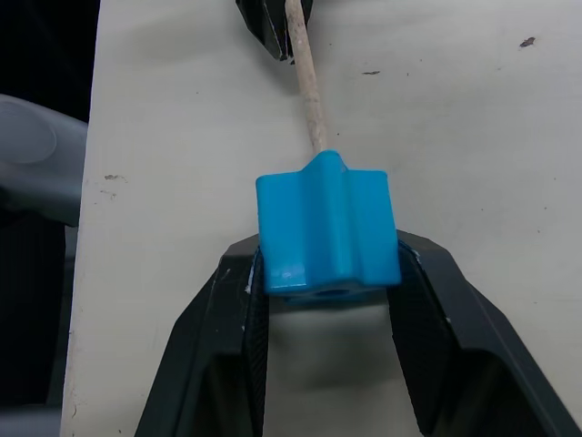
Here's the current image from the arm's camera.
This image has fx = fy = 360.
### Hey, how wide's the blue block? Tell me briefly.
I'd put it at 3.1 cm.

